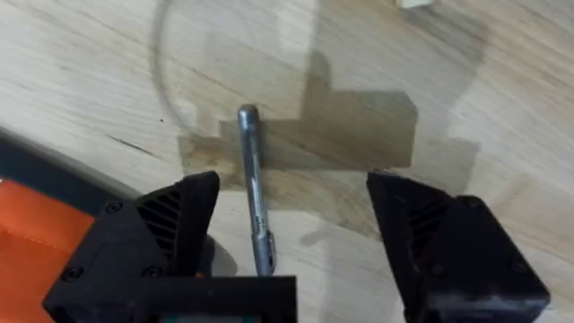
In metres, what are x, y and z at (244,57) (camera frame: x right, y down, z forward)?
(-0.026, -0.055, 0.183)

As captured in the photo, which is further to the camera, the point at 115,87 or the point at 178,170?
the point at 178,170

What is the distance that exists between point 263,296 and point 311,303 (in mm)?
208

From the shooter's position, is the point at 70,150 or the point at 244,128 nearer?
the point at 244,128

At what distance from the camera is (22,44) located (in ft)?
0.611

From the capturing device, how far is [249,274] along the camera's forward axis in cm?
26.9

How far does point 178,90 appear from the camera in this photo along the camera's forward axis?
7.65 inches

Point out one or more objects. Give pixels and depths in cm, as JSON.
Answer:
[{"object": "silvery pen", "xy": [252, 195], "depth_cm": 22.0}]

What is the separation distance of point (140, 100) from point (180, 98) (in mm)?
25

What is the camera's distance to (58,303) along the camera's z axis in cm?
9.8

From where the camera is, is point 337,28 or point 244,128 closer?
point 337,28

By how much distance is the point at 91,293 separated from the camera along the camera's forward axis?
0.324ft

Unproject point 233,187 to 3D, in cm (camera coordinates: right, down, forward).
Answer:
(-4.0, 2.1, 22.6)

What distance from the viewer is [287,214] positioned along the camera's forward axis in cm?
23.6

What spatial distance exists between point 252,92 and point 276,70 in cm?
2.0

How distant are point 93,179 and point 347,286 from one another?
209mm

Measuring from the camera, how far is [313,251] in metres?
0.252

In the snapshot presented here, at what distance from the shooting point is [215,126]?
20.5 cm
